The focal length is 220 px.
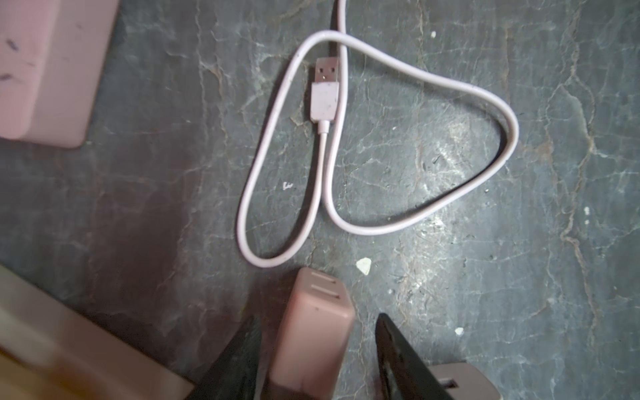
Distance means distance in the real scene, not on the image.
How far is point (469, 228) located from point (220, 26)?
0.569ft

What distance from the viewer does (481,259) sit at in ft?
0.41

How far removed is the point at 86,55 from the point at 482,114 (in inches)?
8.19

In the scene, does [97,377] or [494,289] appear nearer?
[97,377]

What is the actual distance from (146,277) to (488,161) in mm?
199

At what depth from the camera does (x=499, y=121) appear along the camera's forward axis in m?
0.13

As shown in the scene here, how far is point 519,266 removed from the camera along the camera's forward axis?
126 mm

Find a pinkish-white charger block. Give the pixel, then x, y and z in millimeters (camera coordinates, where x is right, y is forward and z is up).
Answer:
[311,333], at (-2, 82, -46)

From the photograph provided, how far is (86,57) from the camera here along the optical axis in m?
0.11

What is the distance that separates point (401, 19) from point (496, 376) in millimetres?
194

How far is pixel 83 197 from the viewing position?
0.12 m

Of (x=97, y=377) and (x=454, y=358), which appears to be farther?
(x=454, y=358)

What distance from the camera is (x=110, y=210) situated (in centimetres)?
12.3

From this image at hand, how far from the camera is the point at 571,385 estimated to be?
12.7cm

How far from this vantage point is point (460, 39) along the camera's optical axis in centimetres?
12.5

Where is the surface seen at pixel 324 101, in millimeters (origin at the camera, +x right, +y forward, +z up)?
(4, 116, 47)

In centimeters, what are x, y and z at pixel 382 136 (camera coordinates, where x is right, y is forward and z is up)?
(3.6, 12.5, 3.2)
